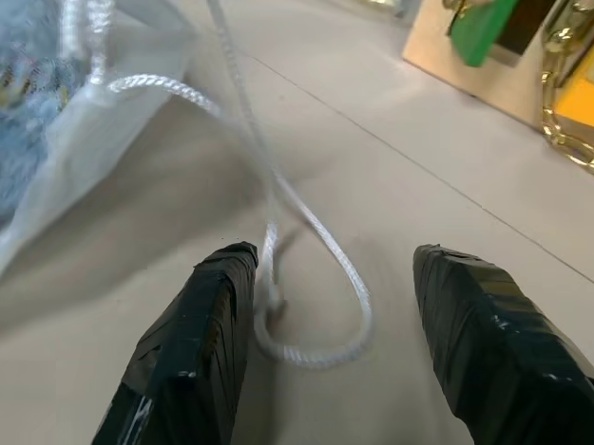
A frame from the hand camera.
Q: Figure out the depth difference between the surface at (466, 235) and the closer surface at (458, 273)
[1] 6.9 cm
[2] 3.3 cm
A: 1
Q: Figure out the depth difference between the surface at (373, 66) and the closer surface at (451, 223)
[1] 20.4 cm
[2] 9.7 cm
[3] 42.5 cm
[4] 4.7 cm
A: 2
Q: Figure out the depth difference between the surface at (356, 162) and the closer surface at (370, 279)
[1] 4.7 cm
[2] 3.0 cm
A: 1
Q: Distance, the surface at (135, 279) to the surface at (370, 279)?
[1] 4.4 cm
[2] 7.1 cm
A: 2
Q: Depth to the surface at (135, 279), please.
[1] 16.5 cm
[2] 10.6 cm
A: 2
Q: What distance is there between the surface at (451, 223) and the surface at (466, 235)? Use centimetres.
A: 0.7 cm.
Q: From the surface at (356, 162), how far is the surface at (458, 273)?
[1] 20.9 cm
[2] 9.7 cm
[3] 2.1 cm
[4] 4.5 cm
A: 2
